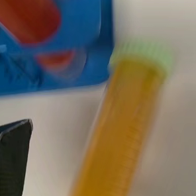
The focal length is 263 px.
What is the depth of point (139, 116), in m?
0.137
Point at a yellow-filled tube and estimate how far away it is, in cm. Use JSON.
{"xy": [116, 136], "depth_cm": 13.4}
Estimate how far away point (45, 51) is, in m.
0.137
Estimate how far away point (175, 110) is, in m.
0.155
